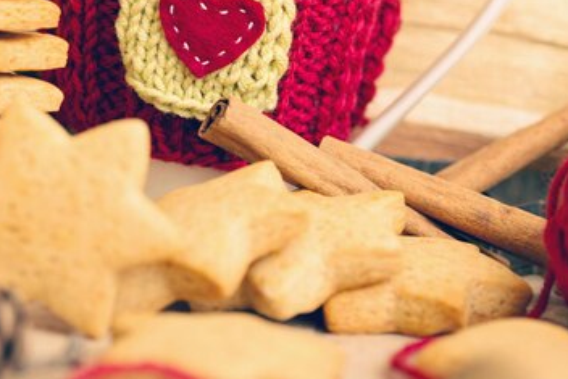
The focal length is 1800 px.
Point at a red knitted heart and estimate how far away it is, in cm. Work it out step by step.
Pixel: (208, 26)
Opposite edges: (160, 13), (258, 37)
Apparent span = √((258 - 160)² + (37 - 13)²) = 101 px
Real span ≈ 2.5 cm
Depth = focal length · real span / apparent span = 1800 · 2.5 / 101 = 44.6 cm
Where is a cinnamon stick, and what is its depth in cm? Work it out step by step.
Pixel: (292, 157)
Opposite edges: (208, 115), (451, 237)
Apparent span = √((451 - 208)² + (237 - 115)²) = 272 px
Real span ≈ 6.7 cm
Depth = focal length · real span / apparent span = 1800 · 6.7 / 272 = 44.3 cm
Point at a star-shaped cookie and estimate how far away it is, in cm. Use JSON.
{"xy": [58, 215], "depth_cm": 38.7}
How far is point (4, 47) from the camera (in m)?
0.424
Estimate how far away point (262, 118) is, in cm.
44.5
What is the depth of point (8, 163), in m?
0.395
